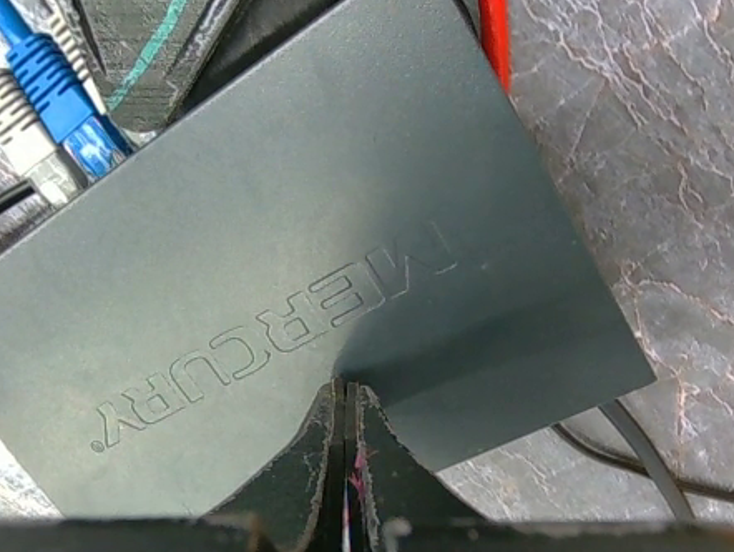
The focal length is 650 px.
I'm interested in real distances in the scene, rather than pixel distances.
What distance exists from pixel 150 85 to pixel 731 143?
13.3 cm

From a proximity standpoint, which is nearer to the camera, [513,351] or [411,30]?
[411,30]

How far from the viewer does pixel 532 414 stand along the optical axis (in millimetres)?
151

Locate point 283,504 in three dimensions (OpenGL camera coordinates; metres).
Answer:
(-0.011, -0.029, -0.080)

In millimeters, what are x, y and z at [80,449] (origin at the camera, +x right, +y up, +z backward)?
(-75, -45, -166)

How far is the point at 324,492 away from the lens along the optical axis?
86 mm

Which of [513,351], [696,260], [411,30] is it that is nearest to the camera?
[411,30]

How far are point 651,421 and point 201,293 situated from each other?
5.12 inches

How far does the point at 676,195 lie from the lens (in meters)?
0.162

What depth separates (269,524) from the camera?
0.240 ft

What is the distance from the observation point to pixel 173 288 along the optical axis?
14.7 centimetres

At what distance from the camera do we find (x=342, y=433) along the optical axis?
0.367ft

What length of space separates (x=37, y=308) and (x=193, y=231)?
1.81 inches

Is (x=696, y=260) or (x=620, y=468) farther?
(x=620, y=468)

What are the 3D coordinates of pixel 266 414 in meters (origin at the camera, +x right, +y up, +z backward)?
(-0.024, -0.034, -0.156)

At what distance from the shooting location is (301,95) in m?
0.130

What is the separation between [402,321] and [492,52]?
0.064 m

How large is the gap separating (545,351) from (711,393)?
0.219ft

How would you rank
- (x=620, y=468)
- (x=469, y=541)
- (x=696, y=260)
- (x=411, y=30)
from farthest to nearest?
(x=620, y=468)
(x=696, y=260)
(x=411, y=30)
(x=469, y=541)

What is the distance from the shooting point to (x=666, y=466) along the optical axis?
188 mm

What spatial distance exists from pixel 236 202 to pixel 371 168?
0.030 m

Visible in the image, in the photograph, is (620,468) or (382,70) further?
(620,468)

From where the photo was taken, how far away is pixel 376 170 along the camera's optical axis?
0.437 feet
